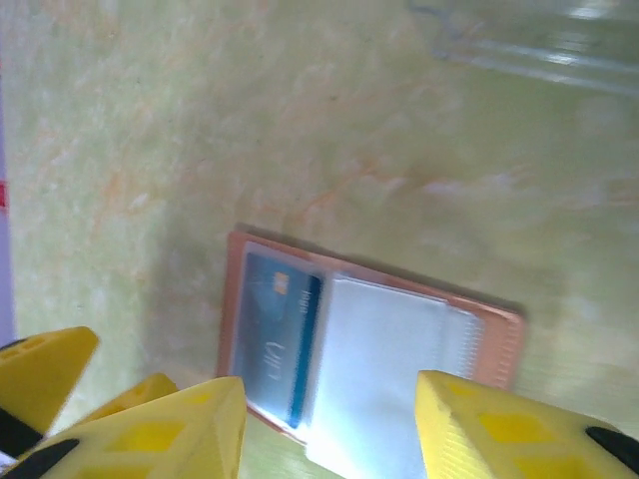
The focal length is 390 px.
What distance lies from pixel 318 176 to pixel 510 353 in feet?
0.390

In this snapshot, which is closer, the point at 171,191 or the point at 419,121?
the point at 419,121

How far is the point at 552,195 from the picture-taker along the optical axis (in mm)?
140

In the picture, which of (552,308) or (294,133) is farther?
(294,133)

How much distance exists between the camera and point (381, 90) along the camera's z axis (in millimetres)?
177

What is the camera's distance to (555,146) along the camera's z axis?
139 millimetres

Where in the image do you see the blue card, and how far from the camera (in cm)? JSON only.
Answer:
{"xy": [278, 329], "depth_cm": 21.3}

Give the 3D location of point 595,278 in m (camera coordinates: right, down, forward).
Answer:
(0.095, 0.013, 0.134)

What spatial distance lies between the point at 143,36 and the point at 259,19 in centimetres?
12.2

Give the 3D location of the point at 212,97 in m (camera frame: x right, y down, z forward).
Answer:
(-0.070, -0.091, 0.245)

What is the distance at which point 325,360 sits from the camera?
19.5 centimetres

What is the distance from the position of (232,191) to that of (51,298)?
0.987 ft

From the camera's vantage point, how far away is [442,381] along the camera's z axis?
0.083 m

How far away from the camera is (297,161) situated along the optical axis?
0.208m

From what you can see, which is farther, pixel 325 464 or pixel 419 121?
pixel 325 464

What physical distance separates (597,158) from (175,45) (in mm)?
259

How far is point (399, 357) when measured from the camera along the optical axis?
17.1cm

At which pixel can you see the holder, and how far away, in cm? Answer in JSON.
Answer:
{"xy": [494, 344], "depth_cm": 15.1}

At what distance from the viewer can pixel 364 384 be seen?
18.2 cm
